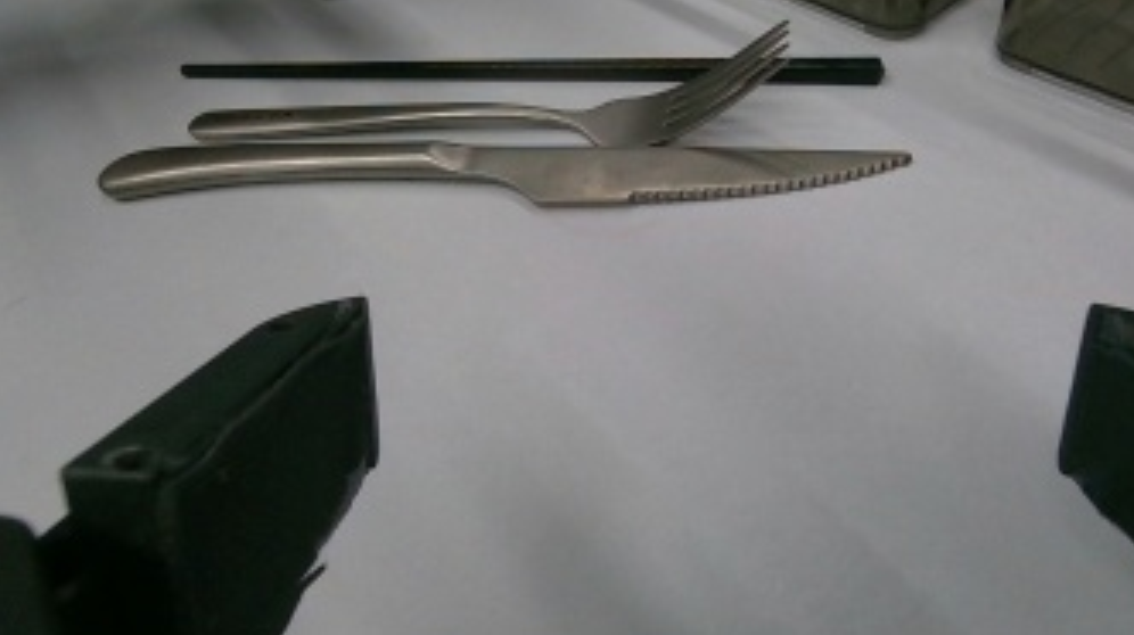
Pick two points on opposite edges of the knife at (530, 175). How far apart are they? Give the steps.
Physical span ≈ 21.6 cm
Opposite edges: (107, 169), (852, 180)
Span in pixels = sqrt((852 - 107)^2 + (180 - 169)^2) = 745 px
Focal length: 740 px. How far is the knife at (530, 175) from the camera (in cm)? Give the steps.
Depth = focal length * physical span / span in pixels = 740 * 21.6 / 745 = 21.5 cm
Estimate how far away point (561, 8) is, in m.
0.26
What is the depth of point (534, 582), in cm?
13.1
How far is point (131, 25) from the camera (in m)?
0.30
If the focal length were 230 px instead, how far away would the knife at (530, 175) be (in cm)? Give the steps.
Depth = focal length * physical span / span in pixels = 230 * 21.6 / 745 = 6.7 cm
